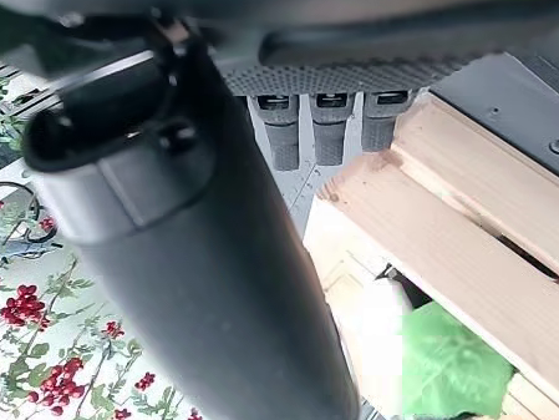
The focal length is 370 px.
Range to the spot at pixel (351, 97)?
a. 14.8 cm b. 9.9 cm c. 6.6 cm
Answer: a. 14.8 cm
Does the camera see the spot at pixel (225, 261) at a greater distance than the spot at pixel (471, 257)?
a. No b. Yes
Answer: a. No
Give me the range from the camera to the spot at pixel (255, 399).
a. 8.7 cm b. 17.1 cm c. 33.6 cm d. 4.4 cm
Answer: a. 8.7 cm
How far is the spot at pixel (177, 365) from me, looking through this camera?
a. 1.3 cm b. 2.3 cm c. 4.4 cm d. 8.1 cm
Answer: d. 8.1 cm
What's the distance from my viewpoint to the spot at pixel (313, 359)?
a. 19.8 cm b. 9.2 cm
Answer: b. 9.2 cm
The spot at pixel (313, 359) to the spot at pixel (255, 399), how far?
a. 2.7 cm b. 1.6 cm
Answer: b. 1.6 cm
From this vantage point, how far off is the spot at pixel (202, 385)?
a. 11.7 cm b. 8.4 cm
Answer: b. 8.4 cm
